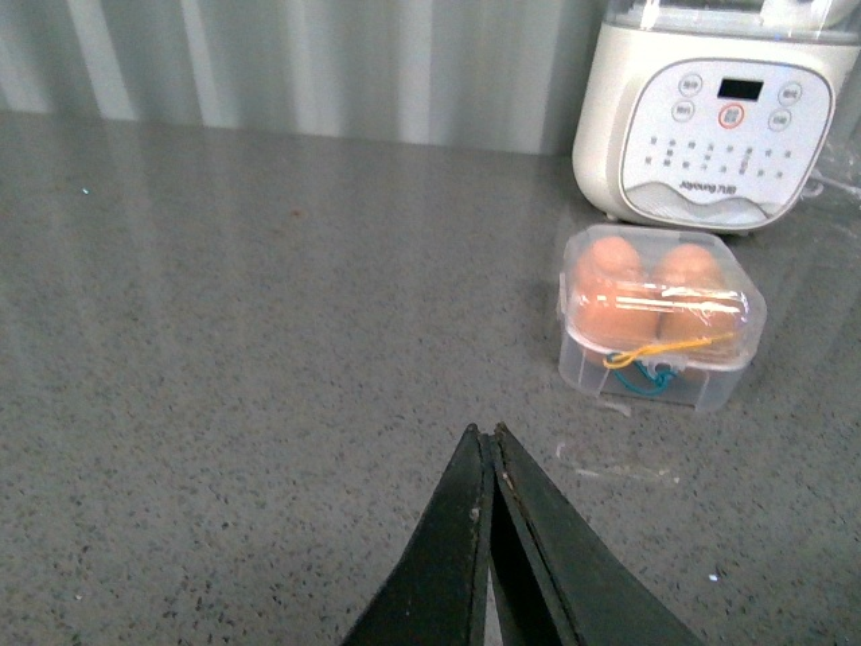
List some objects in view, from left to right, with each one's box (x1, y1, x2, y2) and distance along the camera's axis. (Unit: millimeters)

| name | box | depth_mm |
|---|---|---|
| clear plastic container | [558, 225, 767, 410] | 272 |
| white kitchen appliance | [572, 0, 861, 231] | 428 |
| orange egg | [572, 237, 658, 350] | 280 |
| yellow rubber band | [603, 332, 736, 370] | 277 |
| teal hair tie | [608, 353, 678, 397] | 276 |
| orange egg | [652, 244, 744, 354] | 281 |

